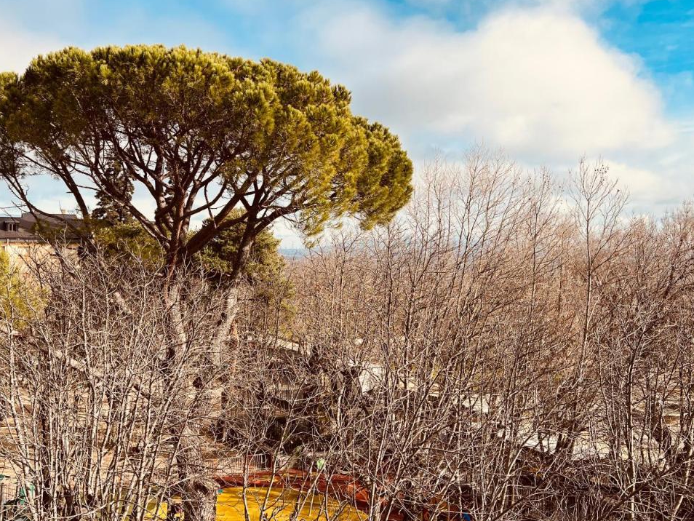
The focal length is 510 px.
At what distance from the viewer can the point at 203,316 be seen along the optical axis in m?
9.91

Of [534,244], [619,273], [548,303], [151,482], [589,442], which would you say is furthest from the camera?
[619,273]

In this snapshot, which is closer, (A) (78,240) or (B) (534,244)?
(B) (534,244)

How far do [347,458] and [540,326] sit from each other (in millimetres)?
5342

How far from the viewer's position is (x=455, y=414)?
9161mm

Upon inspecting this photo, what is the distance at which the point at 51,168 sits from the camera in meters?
13.7

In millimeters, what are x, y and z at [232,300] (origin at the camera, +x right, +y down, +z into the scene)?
(-3243, 1134, 14404)

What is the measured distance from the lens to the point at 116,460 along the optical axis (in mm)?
5920

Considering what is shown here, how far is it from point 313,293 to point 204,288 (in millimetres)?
6505

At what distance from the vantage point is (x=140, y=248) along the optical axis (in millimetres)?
14215

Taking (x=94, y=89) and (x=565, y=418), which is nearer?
(x=565, y=418)

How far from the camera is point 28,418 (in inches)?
257

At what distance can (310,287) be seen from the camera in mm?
22200

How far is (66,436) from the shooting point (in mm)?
5542

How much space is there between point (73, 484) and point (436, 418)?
197 inches

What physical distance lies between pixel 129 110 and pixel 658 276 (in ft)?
47.6

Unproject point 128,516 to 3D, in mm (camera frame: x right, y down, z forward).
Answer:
(-3299, 3862, 7701)

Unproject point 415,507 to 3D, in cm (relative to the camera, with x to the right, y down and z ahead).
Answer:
(133, 482, 1036)

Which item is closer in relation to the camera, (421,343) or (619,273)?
(421,343)

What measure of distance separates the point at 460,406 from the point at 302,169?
6.88m

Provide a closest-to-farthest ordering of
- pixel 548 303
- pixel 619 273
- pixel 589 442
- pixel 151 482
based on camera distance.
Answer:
1. pixel 151 482
2. pixel 589 442
3. pixel 548 303
4. pixel 619 273

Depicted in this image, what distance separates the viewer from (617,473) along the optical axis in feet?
23.4

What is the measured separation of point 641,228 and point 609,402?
57.3 ft
